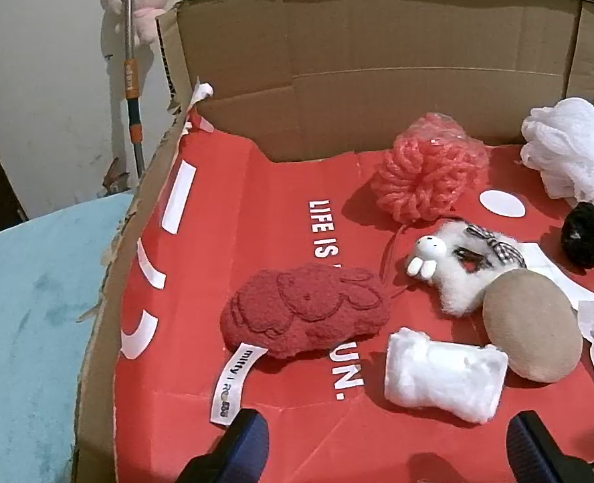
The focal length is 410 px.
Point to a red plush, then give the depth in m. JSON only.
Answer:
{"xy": [305, 309], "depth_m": 0.160}

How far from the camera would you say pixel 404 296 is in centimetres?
19.4

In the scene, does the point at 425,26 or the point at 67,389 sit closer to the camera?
the point at 67,389

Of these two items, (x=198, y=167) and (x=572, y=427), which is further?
(x=198, y=167)

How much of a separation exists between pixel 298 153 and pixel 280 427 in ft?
0.675

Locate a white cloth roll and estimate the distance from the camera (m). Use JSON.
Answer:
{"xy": [446, 374], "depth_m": 0.138}

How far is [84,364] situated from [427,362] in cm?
12.0

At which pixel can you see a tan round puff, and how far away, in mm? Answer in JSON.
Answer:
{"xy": [533, 326], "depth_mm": 148}

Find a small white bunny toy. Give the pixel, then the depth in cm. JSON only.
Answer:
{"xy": [459, 267], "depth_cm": 18.6}

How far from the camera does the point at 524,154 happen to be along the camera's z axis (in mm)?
235

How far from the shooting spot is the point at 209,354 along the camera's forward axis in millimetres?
165

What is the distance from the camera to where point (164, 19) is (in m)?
0.218

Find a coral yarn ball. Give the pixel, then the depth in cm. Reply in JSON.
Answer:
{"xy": [430, 168], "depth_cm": 20.8}

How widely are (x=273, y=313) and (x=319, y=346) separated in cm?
2.4

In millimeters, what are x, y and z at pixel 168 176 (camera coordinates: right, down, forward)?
(-68, -35, 207)

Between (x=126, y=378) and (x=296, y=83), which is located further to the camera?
(x=296, y=83)

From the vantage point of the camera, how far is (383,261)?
21.6 cm

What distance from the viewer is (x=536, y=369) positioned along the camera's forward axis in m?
0.139

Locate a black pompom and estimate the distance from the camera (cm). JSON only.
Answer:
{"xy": [589, 231], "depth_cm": 18.3}

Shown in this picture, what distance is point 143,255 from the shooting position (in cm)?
17.3

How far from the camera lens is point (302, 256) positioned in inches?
9.01

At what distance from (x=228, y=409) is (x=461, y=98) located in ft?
0.851

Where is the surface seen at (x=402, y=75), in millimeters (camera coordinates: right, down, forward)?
(67, -118, 267)
